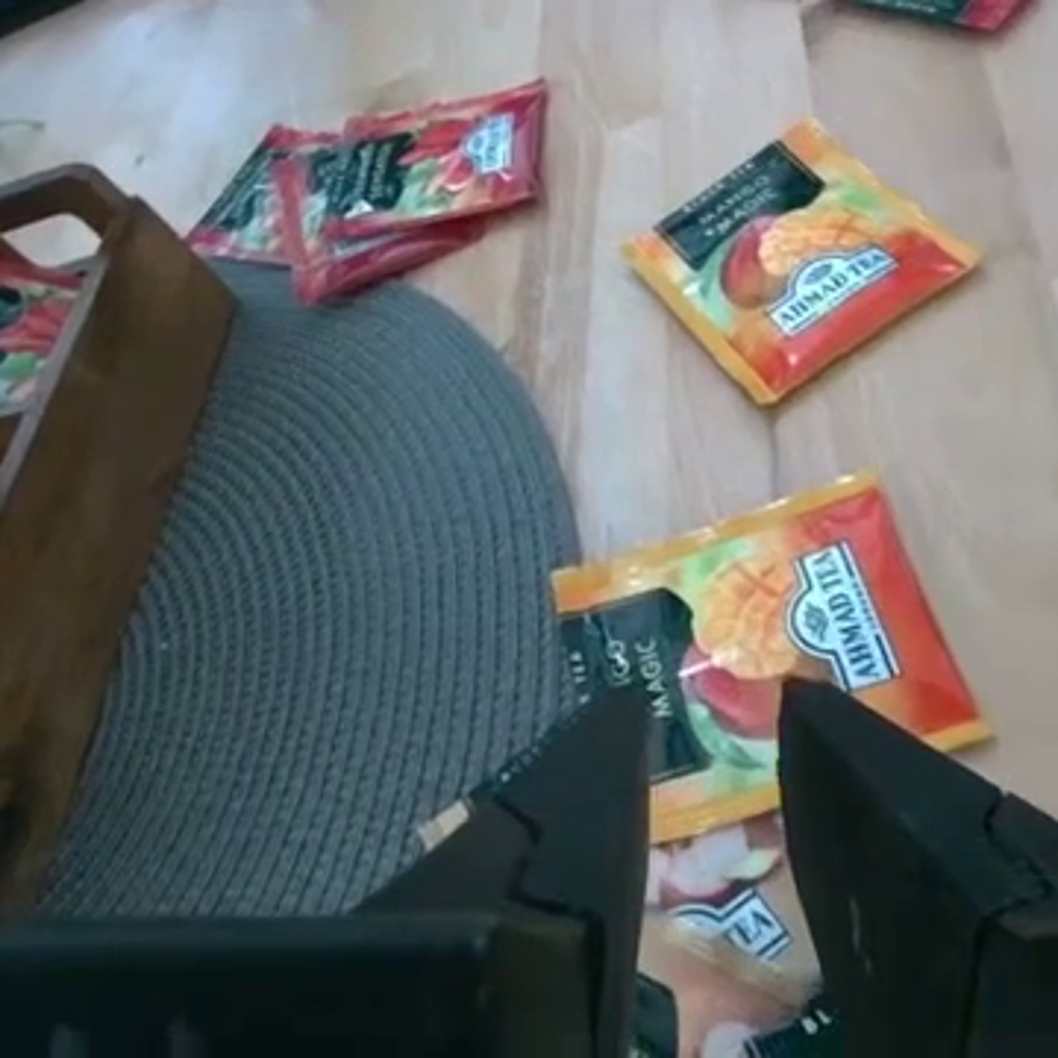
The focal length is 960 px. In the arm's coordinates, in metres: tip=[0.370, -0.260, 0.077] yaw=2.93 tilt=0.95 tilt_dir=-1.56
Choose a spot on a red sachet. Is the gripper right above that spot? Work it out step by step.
Red sachet: pixel (442, 163)
Going straight down, the gripper lands at: (801, 863)
Gap right in the image ≈ -0.095 m
Gap up in the image ≈ 0.233 m
Image right, in the arm's axes = (cos(yaw), sin(yaw)) = (cos(2.93), sin(2.93)) = (-0.978, 0.210)
Image up, in the arm's axes = (-sin(yaw), cos(yaw)) = (-0.210, -0.978)
Move = gap right * image right + gap up * image up = -0.095 * (-0.978, 0.210) + 0.233 * (-0.210, -0.978) = (0.044, -0.248) m
New position = tip + move = (0.370, -0.260) + (0.044, -0.248) = (0.414, -0.508) m
Distance to move = sqrt(0.044^2 + (-0.248)^2) = 0.252 m
Lined up (within 0.02 m)? 0.252 >= 0.02, so no
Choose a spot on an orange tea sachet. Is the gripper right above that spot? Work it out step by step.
Orange tea sachet: pixel (800, 254)
Going straight down, the gripper lands at: (801, 863)
Gap right in the image ≈ 0.016 m
Gap up in the image ≈ 0.149 m
Image right, in the arm's axes = (cos(yaw), sin(yaw)) = (cos(2.93), sin(2.93)) = (-0.978, 0.210)
Image up, in the arm's axes = (-sin(yaw), cos(yaw)) = (-0.210, -0.978)
Move = gap right * image right + gap up * image up = 0.016 * (-0.978, 0.210) + 0.149 * (-0.210, -0.978) = (-0.047, -0.142) m
New position = tip + move = (0.370, -0.260) + (-0.047, -0.142) = (0.323, -0.402) m
Distance to move = sqrt((-0.047)^2 + (-0.142)^2) = 0.150 m
Lined up (within 0.02 m)? 0.150 >= 0.02, so no
